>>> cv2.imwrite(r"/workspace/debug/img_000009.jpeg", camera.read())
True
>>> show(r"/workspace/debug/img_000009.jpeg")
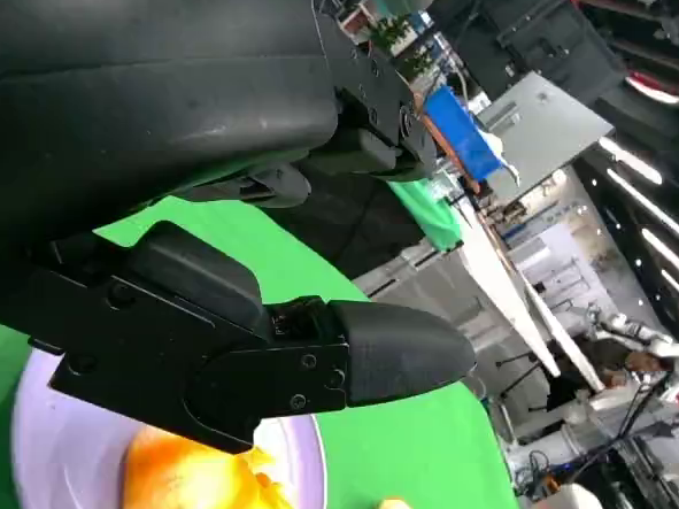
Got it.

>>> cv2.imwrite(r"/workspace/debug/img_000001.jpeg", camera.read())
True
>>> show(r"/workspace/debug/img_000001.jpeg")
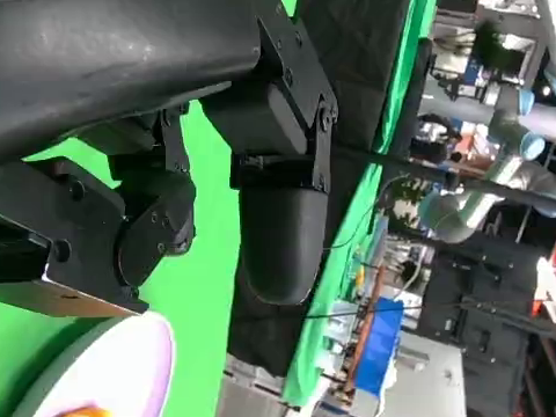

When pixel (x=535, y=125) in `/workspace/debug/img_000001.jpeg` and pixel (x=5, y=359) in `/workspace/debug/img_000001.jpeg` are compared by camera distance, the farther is pixel (x=535, y=125) in `/workspace/debug/img_000001.jpeg`.
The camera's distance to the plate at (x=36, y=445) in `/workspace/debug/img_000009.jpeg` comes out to 19.2 cm.
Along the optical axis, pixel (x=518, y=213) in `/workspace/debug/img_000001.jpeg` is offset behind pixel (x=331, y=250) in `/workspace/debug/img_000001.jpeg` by 473.4 cm.
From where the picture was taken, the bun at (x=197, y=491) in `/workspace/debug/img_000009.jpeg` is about 20.3 cm away.
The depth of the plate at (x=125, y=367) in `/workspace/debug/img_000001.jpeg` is 37.0 cm.
